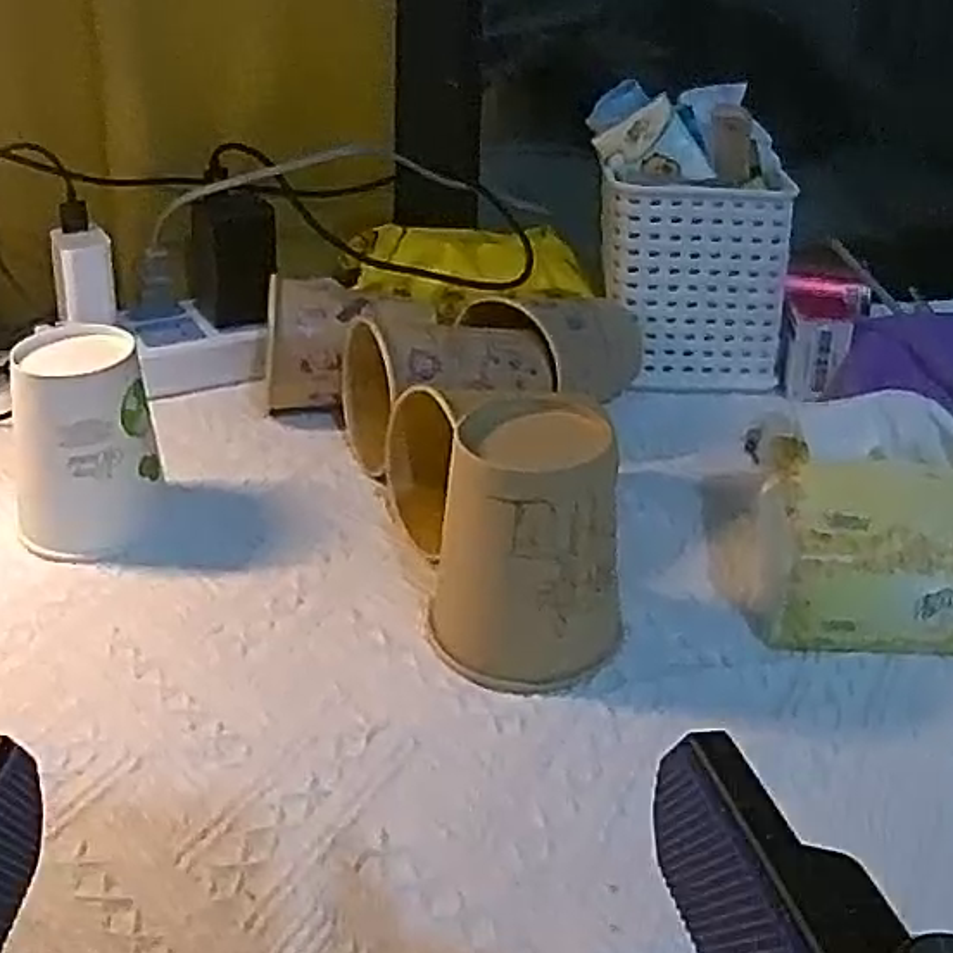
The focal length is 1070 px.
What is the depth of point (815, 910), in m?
0.082
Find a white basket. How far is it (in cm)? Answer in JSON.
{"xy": [698, 277], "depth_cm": 53.1}
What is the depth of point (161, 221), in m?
0.577
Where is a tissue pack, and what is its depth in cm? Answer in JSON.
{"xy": [922, 553], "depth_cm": 34.2}
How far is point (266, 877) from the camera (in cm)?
29.6
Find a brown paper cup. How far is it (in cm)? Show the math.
Position in the image: (529, 544)
Opposite edges: (520, 398), (526, 693)
Span in pixels = sqrt((526 - 520)^2 + (693 - 398)^2) = 295 px
Real span: about 10.3 cm
Depth = focal length * real span / span in pixels = 1070 * 10.3 / 295 = 37.4 cm
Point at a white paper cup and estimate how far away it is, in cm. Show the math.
Position in the image: (80, 449)
Opposite edges: (81, 326), (92, 562)
Span in pixels = sqrt((92 - 81)^2 + (562 - 326)^2) = 236 px
Real span: about 10.1 cm
Depth = focal length * real span / span in pixels = 1070 * 10.1 / 236 = 45.8 cm
